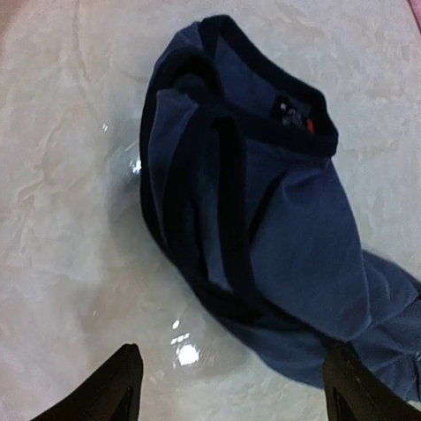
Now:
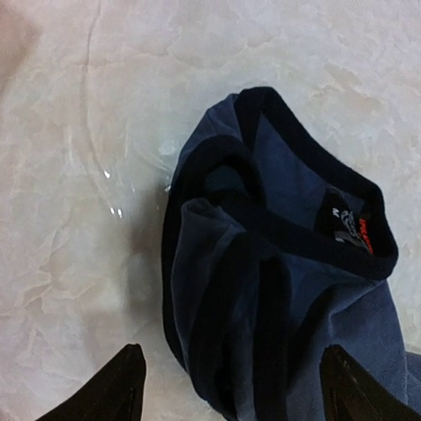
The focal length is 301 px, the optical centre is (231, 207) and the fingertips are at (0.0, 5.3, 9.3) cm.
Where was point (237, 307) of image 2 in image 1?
[202, 170]
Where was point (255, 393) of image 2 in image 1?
[221, 244]
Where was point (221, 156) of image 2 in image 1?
[187, 58]
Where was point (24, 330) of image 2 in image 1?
[16, 229]
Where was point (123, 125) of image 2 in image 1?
[108, 47]
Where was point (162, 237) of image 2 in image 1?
[140, 128]
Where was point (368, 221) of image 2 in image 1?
[314, 122]
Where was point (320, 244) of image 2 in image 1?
[270, 127]
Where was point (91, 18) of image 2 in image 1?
out of view
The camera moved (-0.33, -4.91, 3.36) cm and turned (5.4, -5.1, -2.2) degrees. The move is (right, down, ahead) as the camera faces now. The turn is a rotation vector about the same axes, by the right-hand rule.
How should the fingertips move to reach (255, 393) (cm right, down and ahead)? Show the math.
Match in image 1: (221, 244)
Lens distortion: too large to triangulate
Depth by eye ≈ 11.5 cm
Right of the camera ≈ 1.1 cm
Down from the camera ≈ 8.2 cm
Offset = (right, down, depth) − fingertips = (1.1, 8.2, 11.5) − (0.0, 5.3, 9.3) = (1.1, 2.9, 2.2) cm
Would the fingertips close on that exact spot? no
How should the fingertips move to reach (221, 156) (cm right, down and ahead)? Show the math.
Match in image 1: (187, 58)
Lens distortion: too large to triangulate
Depth by eye ≈ 15.3 cm
Right of the camera = (x − centre x) × depth / focal length = (221 − 231) × 15.3 / 301 = -0.5 cm
Down from the camera = (y − centre y) × depth / focal length = (156 − 207) × 15.3 / 301 = -2.6 cm
Offset = (right, down, depth) − fingertips = (-0.5, -2.6, 15.3) − (0.0, 5.3, 9.3) = (-0.5, -7.9, 6.0) cm
Would the fingertips close on that exact spot? no
